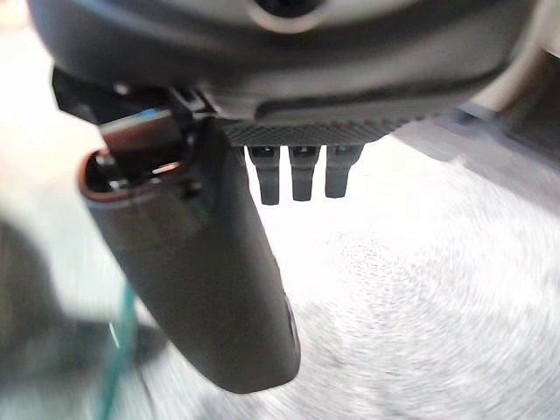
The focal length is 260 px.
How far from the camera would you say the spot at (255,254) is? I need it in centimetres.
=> The camera is 7.8 centimetres from the spot at (255,254).
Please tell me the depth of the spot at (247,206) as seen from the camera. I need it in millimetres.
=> About 73 millimetres.
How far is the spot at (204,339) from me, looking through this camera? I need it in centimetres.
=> 8.1 centimetres from the camera.
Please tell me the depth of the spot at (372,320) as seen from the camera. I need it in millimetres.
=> Roughly 429 millimetres from the viewpoint.
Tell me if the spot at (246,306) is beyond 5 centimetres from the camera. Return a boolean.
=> true
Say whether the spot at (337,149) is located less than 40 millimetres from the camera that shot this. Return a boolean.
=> false
